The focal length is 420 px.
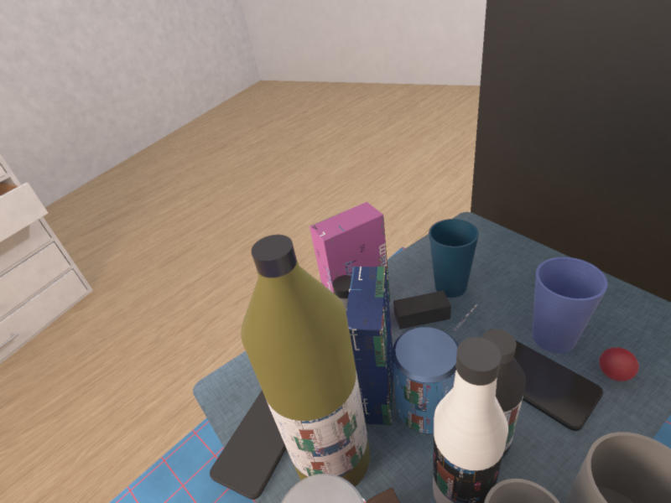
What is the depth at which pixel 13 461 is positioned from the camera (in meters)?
1.415

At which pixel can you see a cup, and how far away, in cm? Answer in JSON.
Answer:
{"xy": [561, 312], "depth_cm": 50.3}

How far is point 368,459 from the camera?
1.557 feet

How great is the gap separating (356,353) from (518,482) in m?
0.181

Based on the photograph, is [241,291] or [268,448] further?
[241,291]

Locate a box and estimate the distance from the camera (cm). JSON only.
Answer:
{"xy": [371, 341], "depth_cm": 41.6}

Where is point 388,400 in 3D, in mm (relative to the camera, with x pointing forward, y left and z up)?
(478, -60, -168)

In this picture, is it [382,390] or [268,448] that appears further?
[268,448]

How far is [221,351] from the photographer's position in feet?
5.460

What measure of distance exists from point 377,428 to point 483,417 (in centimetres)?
21.5

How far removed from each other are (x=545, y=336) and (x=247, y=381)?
1.322 feet

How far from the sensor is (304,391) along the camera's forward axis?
1.102 feet

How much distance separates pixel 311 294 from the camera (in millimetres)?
317

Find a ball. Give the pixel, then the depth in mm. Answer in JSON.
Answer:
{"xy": [618, 364], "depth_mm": 497}

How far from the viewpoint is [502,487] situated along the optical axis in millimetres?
377

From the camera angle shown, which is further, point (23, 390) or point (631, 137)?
point (23, 390)

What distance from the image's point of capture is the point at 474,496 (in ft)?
1.260

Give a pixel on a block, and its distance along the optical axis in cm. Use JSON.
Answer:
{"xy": [422, 309], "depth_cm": 61.2}

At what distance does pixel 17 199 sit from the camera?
1585 mm

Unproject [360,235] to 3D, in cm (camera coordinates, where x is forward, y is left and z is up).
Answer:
(56.5, -3.3, 2.2)

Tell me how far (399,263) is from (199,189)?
7.522ft
